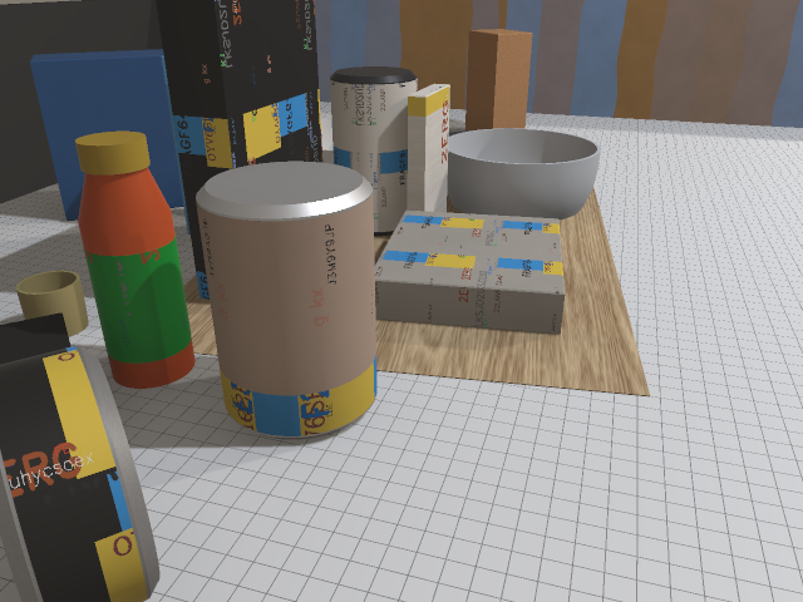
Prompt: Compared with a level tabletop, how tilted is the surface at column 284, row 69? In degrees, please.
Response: 90°

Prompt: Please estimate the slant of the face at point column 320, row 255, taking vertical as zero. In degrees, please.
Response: 0°

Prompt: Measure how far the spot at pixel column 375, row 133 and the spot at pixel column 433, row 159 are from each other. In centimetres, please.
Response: 5 centimetres

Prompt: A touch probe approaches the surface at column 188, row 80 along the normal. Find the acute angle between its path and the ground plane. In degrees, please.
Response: 0°

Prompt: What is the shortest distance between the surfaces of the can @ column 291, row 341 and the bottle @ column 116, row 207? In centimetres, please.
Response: 3 centimetres

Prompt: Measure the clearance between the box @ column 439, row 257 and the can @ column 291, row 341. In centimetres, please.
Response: 5 centimetres

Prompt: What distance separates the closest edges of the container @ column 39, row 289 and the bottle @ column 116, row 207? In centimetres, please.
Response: 5 centimetres

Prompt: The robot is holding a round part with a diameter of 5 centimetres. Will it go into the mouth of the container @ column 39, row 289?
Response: No

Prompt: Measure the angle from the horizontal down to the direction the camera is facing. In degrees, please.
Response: 26°

